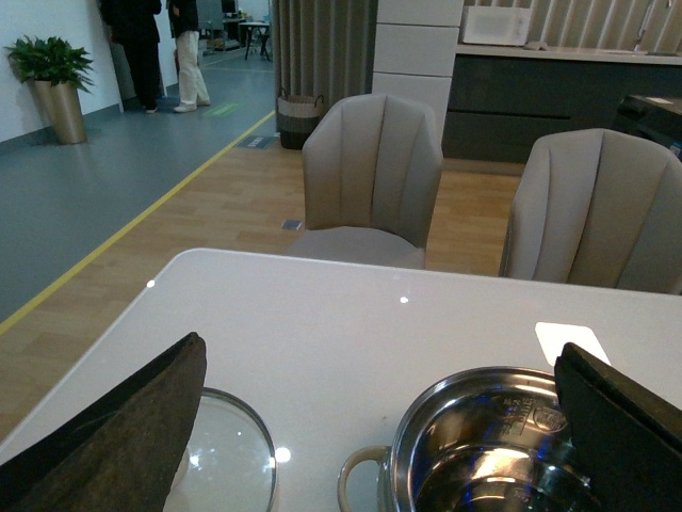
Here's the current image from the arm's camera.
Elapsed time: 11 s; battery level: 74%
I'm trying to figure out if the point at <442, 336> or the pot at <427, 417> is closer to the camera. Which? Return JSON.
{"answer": "pot at <427, 417>"}
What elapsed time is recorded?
The recorded elapsed time is 11 s.
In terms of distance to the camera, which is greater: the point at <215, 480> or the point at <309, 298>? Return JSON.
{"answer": "point at <309, 298>"}
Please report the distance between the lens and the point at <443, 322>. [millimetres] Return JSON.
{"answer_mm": 666}
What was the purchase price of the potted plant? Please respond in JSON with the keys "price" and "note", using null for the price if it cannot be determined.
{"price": null, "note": "The purchase price cannot be determined from the photo."}
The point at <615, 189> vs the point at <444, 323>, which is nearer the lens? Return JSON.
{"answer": "point at <444, 323>"}
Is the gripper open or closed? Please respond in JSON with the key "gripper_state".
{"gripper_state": "open"}
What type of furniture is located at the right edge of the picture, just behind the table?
A grey upholstered chair.
